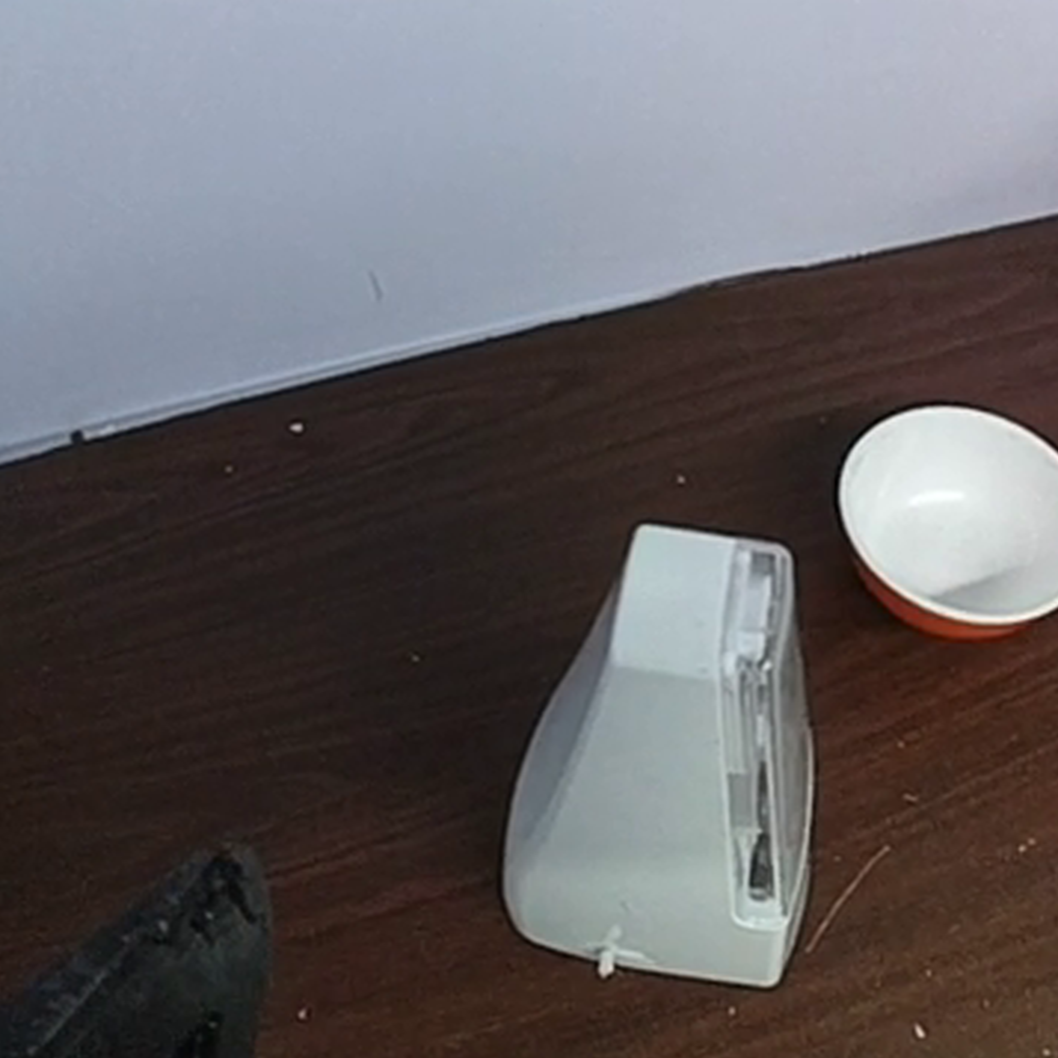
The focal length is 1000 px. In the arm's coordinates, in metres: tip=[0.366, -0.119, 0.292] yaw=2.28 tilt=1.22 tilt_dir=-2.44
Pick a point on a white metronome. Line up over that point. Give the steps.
White metronome: at (665, 783)
Where the gripper would land: below the picture
Offset right in the picture ≈ 0.002 m
Offset up in the picture ≈ 0.072 m
Picture right, in the arm's axes = (cos(yaw), sin(yaw)) = (cos(2.28), sin(2.28)) = (-0.651, 0.759)
Picture up, in the arm's axes = (-sin(yaw), cos(yaw)) = (-0.759, -0.651)
Move = offset right × picture right + offset up × picture up = 0.002 × (-0.651, 0.759) + 0.072 × (-0.759, -0.651) = (-0.056, -0.045) m
Goal = tip + move = (0.366, -0.119) + (-0.056, -0.045) = (0.310, -0.164) m
Distance to move = √((-0.056)² + (-0.045)²) = 0.072 m
Lined up before moving (within 0.02 m)? 0.072 ≥ 0.02, so no
